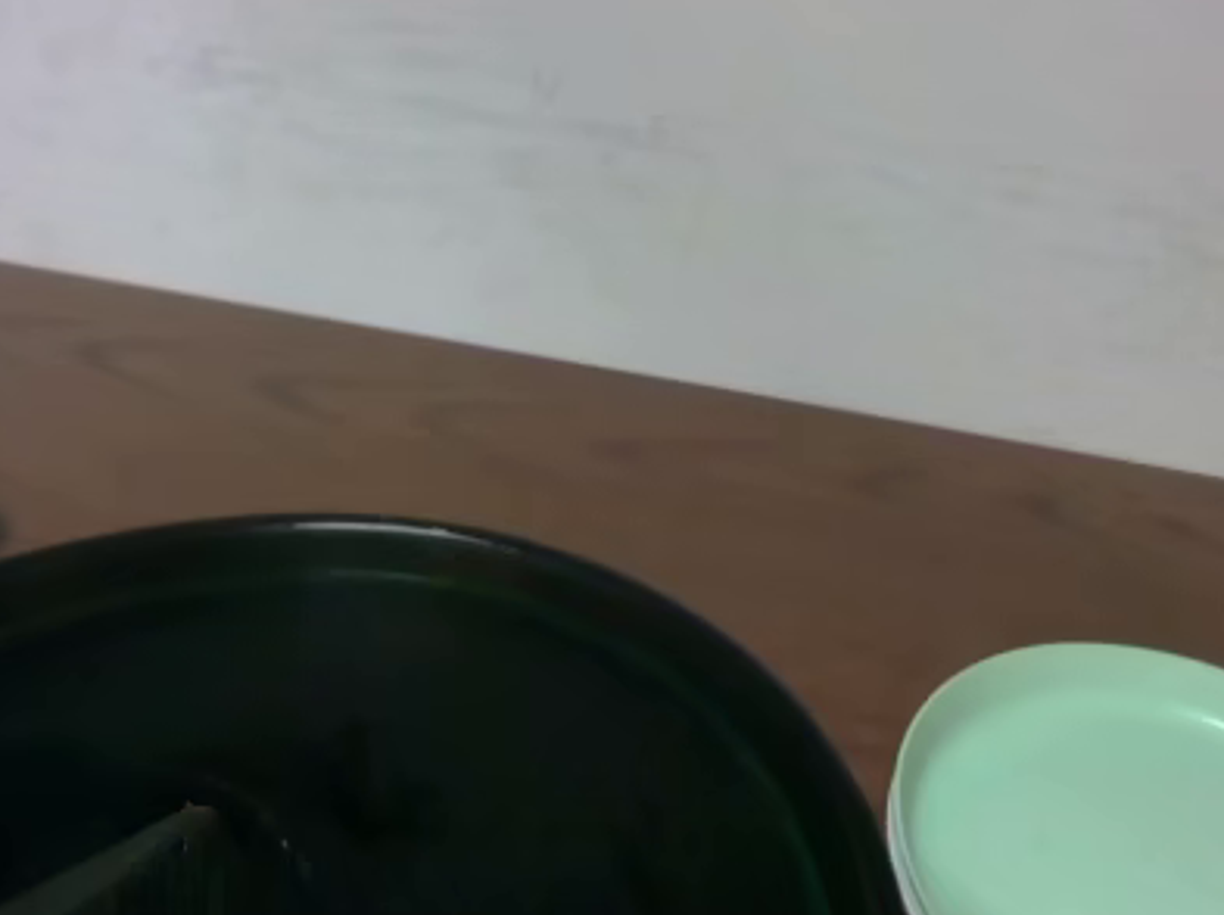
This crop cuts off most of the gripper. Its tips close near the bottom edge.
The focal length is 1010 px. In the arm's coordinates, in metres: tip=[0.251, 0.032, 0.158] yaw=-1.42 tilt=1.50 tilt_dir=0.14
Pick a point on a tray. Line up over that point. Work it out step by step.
Tray: pixel (356, 807)
Going straight down, the gripper lands: below the picture
Offset right in the picture ≈ -0.097 m
Offset up in the picture ≈ 0.160 m
Picture right, in the arm's axes = (cos(yaw), sin(yaw)) = (cos(-1.42), sin(-1.42)) = (0.150, -0.989)
Picture up, in the arm's axes = (-sin(yaw), cos(yaw)) = (0.989, 0.150)
Move = offset right × picture right + offset up × picture up = -0.097 × (0.150, -0.989) + 0.160 × (0.989, 0.150) = (0.144, 0.120) m
Target = tip + move = (0.251, 0.032) + (0.144, 0.120) = (0.395, 0.152) m
Distance to move = √(0.144² + 0.120²) = 0.187 m
Lined up to begin with (within 0.02 m)? 0.187 ≥ 0.02, so no
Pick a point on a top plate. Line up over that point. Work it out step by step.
Top plate: pixel (1197, 869)
Going straight down, the gripper lands: below the picture
Offset right in the picture ≈ 0.164 m
Offset up in the picture ≈ 0.158 m
Picture right, in the arm's axes = (cos(yaw), sin(yaw)) = (cos(-1.42), sin(-1.42)) = (0.150, -0.989)
Picture up, in the arm's axes = (-sin(yaw), cos(yaw)) = (0.989, 0.150)
Move = offset right × picture right + offset up × picture up = 0.164 × (0.150, -0.989) + 0.158 × (0.989, 0.150) = (0.181, -0.138) m
Target = tip + move = (0.251, 0.032) + (0.181, -0.138) = (0.432, -0.106) m
Distance to move = √(0.181² + (-0.138)²) = 0.228 m
Lined up to begin with (within 0.02 m)? 0.228 ≥ 0.02, so no
